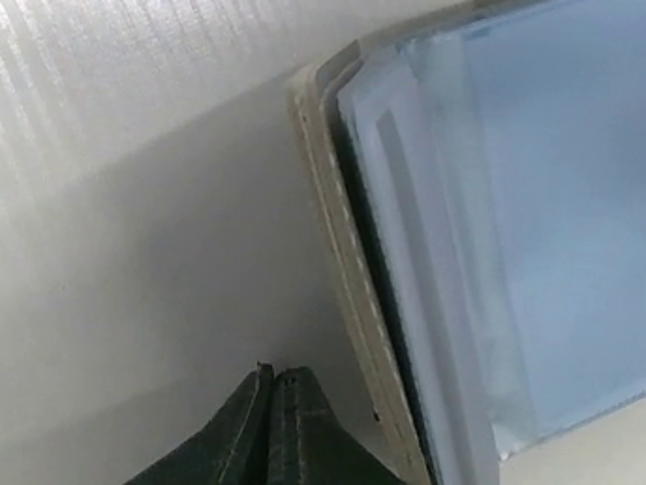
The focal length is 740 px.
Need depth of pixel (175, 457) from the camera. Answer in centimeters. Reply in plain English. From the lens, pixel (175, 457) is about 9.3cm away.
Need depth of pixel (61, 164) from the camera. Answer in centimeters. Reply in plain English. From the lens, pixel (61, 164) is about 12.7cm away.
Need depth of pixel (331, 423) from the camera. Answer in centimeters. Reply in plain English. From the lens, pixel (331, 423) is about 10.7cm away.
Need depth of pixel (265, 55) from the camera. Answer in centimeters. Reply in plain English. From the lens, pixel (265, 55) is about 13.8cm away.
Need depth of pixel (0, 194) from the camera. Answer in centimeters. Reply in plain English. From the lens, pixel (0, 194) is about 12.4cm away.
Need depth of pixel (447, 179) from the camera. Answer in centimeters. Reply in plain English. From the lens, pixel (447, 179) is about 14.6cm away.
